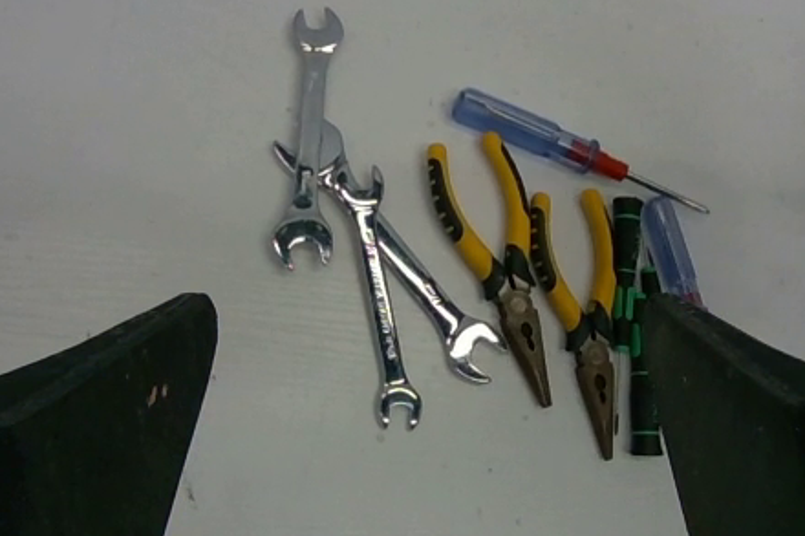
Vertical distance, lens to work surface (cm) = 37.7
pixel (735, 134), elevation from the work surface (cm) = 0.0
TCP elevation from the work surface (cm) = 23.6
